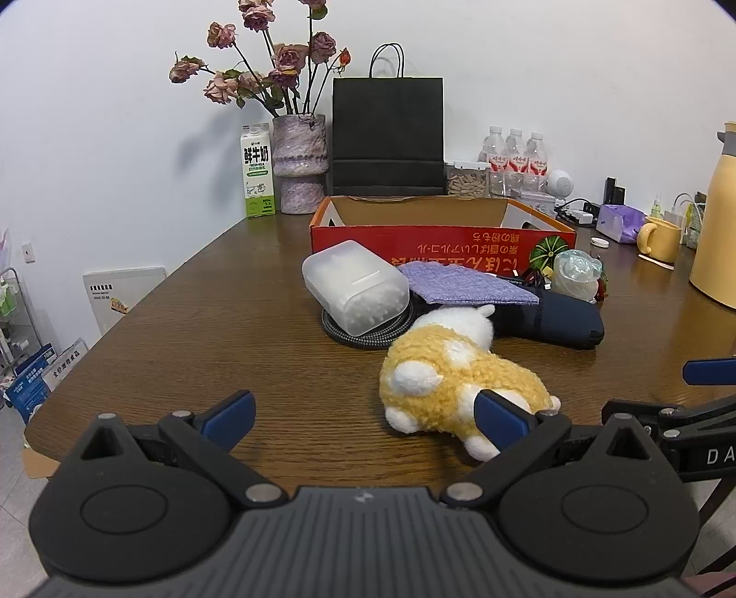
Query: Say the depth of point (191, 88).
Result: About 737 mm from the camera.
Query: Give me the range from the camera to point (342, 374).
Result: Around 261 mm.
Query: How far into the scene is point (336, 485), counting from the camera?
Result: Estimated at 170 mm.
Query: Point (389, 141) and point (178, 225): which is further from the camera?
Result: Point (178, 225), I'd say.
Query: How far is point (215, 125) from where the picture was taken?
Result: Close to 795 mm.
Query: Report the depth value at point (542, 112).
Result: Roughly 756 mm from the viewpoint.
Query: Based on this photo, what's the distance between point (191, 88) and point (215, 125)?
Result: Close to 153 mm.
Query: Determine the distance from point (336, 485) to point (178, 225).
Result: About 1000 mm.
